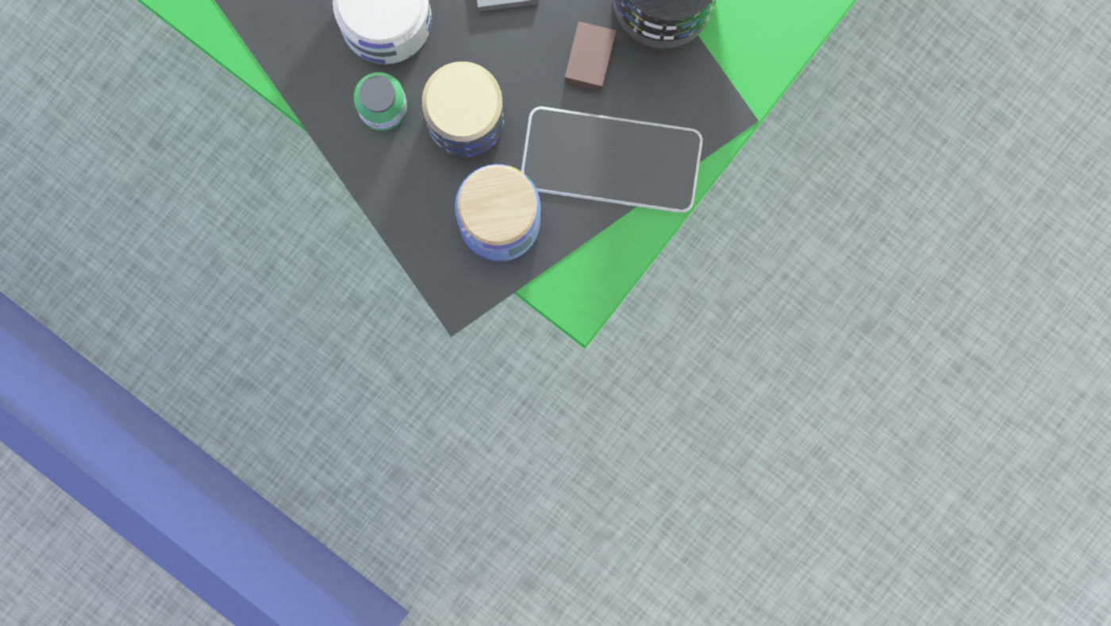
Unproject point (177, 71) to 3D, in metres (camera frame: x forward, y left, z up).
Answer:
(3.427, 0.420, 0.268)

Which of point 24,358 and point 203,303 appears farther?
point 203,303

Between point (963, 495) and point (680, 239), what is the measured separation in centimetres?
42.0

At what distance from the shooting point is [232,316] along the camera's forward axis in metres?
3.411

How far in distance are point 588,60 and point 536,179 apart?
0.112 meters

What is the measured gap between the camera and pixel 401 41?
256.8 cm

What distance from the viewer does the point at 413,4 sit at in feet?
8.370

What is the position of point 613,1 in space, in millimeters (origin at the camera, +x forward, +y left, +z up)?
(2666, -50, 268)

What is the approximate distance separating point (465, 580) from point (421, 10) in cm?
99.6

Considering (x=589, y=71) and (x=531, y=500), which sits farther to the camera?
(x=531, y=500)

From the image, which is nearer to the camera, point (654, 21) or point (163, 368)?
point (654, 21)

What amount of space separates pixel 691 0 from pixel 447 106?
236 millimetres

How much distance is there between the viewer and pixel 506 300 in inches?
134.36

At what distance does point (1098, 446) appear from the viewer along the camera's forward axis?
3405 millimetres

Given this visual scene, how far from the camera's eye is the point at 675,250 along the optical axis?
134.53 inches

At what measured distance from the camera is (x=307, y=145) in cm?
342.3

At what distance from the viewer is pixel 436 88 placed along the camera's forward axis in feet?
8.326
